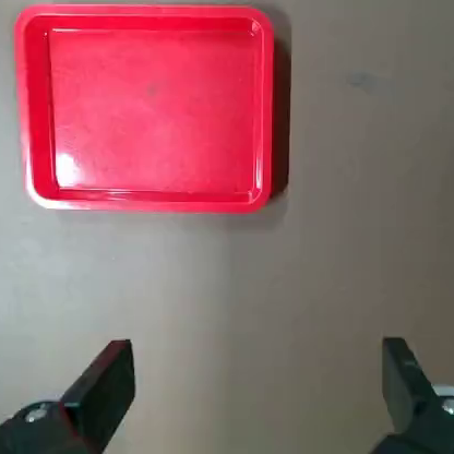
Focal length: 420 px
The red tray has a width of 33 centimeters.
